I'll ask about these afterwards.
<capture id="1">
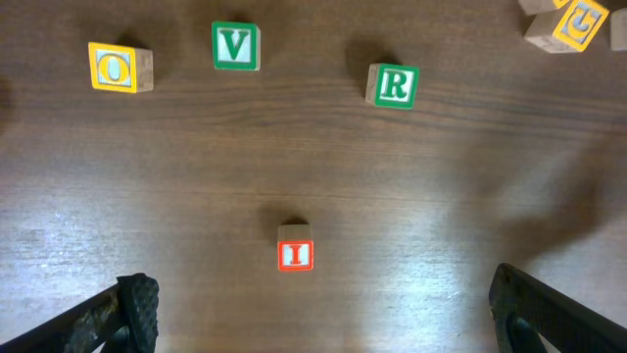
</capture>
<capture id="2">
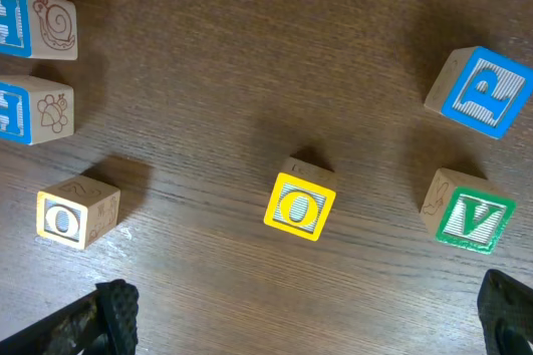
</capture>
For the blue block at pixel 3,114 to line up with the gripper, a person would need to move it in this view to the right.
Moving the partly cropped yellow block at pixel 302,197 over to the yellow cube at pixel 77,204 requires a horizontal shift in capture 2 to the left.
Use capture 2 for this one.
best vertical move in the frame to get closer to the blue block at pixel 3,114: up
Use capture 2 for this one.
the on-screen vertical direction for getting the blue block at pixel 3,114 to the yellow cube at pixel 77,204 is down
